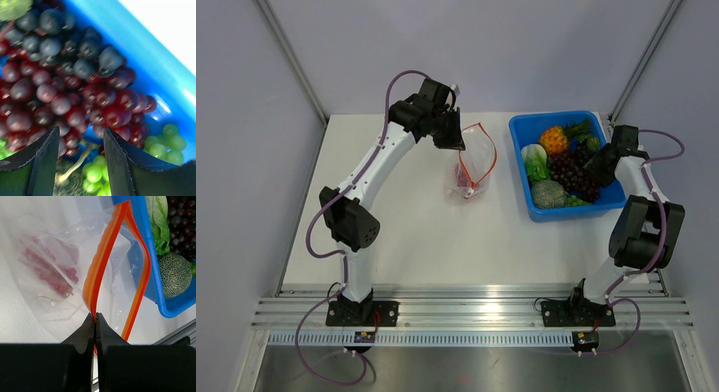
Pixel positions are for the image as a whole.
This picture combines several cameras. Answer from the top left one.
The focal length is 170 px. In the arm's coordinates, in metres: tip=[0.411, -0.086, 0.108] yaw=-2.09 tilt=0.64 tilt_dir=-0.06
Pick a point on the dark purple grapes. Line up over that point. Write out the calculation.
Dark purple grapes: pixel (55, 88)
Spot straight below the gripper: (91, 118)
Gap right in the image ≈ -0.039 m
Gap up in the image ≈ 0.028 m
Image right, in the arm's axes = (cos(yaw), sin(yaw)) = (cos(-2.09), sin(-2.09)) = (-0.496, -0.868)
Image up, in the arm's axes = (-sin(yaw), cos(yaw)) = (0.868, -0.496)
Move = gap right × image right + gap up × image up = -0.039 × (-0.496, -0.868) + 0.028 × (0.868, -0.496) = (0.044, 0.020) m
Target = tip + move = (0.411, -0.086) + (0.044, 0.020) = (0.455, -0.066) m
Distance to move = √(0.044² + 0.020²) = 0.048 m
Lined up before moving (within 0.02 m)? 0.048 ≥ 0.02, so no
